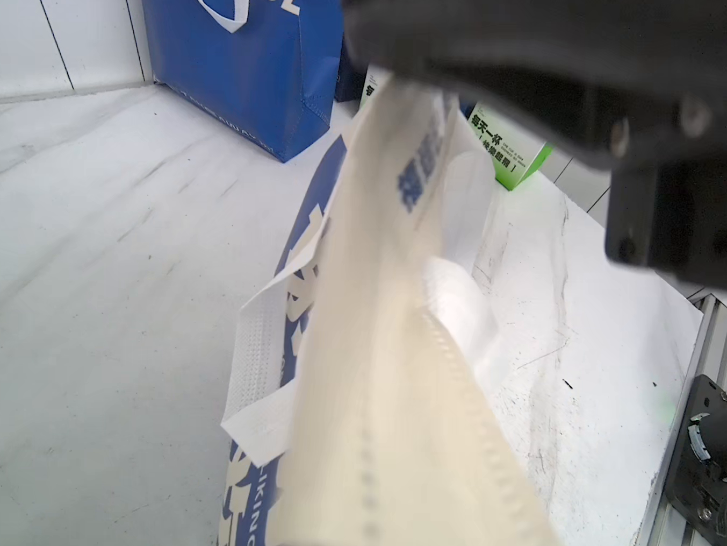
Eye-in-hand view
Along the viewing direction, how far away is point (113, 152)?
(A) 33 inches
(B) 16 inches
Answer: (B) 16 inches
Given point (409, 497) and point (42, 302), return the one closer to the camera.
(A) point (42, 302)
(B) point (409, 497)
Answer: (B) point (409, 497)
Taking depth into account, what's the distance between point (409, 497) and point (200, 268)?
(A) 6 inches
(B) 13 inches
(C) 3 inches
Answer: (B) 13 inches
